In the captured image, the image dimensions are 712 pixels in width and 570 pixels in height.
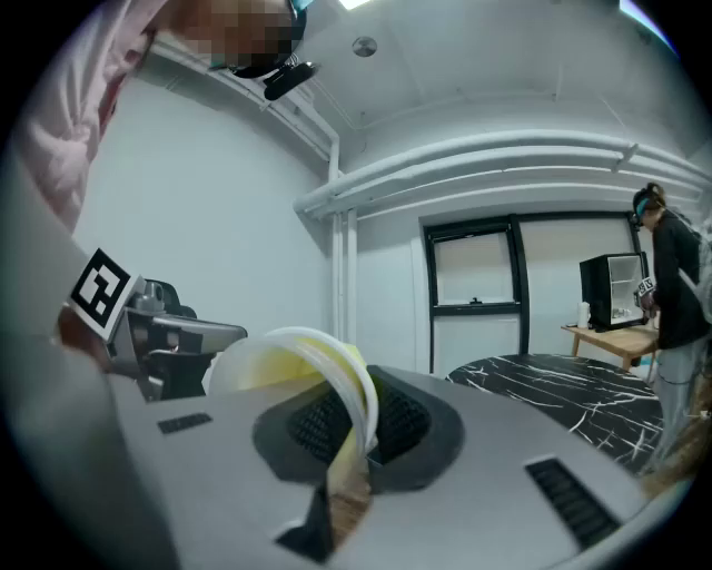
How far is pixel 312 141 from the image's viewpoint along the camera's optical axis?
148.1cm

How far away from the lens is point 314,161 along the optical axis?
73.93 inches

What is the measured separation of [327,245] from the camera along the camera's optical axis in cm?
203.4

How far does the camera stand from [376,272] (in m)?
1.69

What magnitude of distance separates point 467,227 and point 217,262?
222.8 cm

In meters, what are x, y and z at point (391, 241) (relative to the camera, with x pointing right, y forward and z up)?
(0.291, 1.628, 0.411)

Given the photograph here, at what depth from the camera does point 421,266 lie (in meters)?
1.46

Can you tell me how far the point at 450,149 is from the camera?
0.88 m

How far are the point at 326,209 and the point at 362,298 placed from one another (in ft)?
3.33

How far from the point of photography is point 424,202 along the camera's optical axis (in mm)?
1481

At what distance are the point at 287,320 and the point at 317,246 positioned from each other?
0.89 m

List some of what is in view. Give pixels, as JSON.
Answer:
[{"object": "cup", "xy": [290, 361]}]

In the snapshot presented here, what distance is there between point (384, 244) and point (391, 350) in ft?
3.44

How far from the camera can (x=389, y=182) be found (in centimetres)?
128.4

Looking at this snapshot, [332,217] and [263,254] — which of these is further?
[332,217]

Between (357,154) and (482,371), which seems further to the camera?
(357,154)

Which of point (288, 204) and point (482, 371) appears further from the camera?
point (288, 204)

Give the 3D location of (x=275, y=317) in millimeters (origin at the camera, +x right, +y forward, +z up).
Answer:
(-769, 1381, -317)
